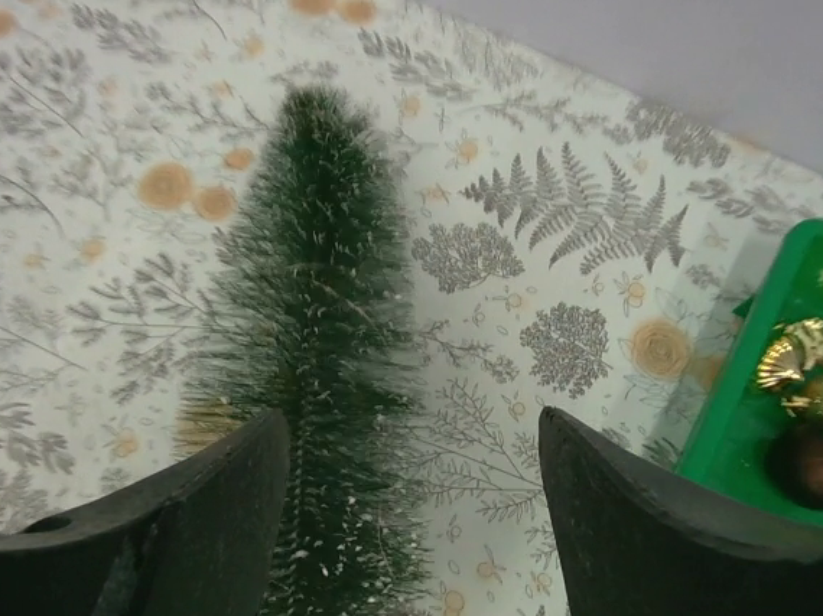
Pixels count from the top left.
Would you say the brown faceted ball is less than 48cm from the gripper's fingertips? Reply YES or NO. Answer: YES
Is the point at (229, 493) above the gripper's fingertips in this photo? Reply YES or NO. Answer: NO
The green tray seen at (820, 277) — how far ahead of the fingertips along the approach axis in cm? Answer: 17cm
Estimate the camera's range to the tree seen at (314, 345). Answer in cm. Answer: 36cm
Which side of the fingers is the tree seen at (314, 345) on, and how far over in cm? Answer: 6cm left
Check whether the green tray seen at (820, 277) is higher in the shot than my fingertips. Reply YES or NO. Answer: YES
